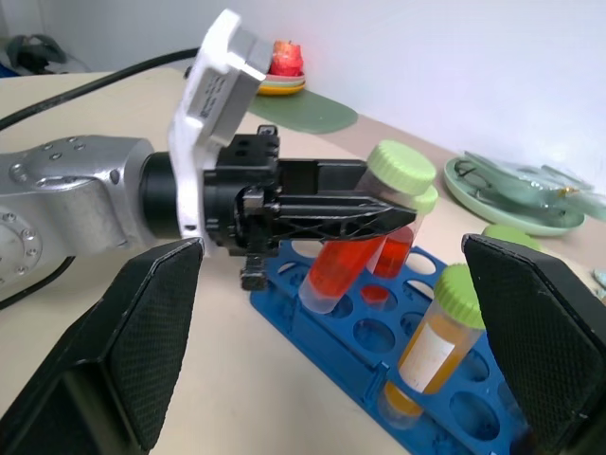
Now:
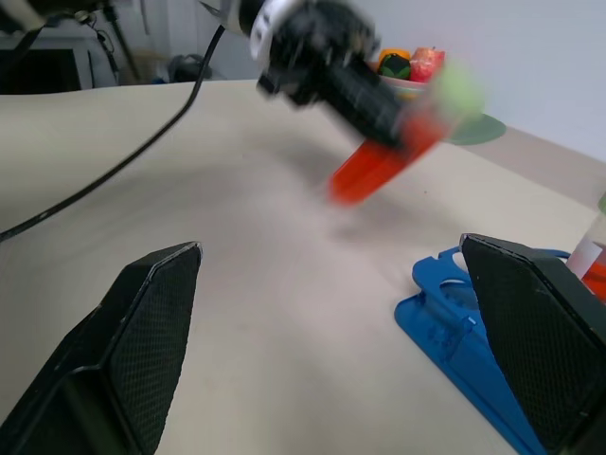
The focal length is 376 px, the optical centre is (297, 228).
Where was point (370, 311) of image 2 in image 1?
[230, 299]
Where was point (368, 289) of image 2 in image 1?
[228, 280]
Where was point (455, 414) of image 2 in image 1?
[299, 373]
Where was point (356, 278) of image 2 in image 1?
[217, 271]
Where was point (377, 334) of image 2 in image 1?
[235, 318]
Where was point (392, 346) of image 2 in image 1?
[248, 327]
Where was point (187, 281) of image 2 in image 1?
on the gripper
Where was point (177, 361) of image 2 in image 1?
on the gripper
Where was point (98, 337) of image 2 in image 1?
on the gripper
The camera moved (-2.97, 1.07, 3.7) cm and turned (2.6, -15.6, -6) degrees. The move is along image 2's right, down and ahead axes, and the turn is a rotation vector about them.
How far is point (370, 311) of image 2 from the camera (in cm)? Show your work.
Same point in image 1: (230, 299)
Lens distortion: small
With the camera's turn undone = (230, 299) rotated by (-2.6, 15.6, 6) degrees = (325, 314)
Parallax in x = 325 - 370 = -45 px
Pixels from centre = 325 - 297 = 28 px
Depth = (focal length * move right - pixels from centre * move ahead) / parallax = (376 * (-2.97) - 28 * 3.7) / (-45) = (-1116.72 - 103.6) / (-45) = -1220.32 / (-45) = 27.1 cm
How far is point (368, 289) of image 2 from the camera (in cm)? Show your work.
Same point in image 1: (228, 280)
Lens distortion: small
With the camera's turn undone = (228, 280) rotated by (-2.6, 15.6, 6) degrees = (325, 295)
Parallax in x = 325 - 368 = -43 px
Pixels from centre = 325 - 297 = 28 px
Depth = (focal length * move right - pixels from centre * move ahead) / parallax = (376 * (-2.97) - 28 * 3.7) / (-43) = (-1116.72 - 103.6) / (-43) = -1220.32 / (-43) = 28.4 cm
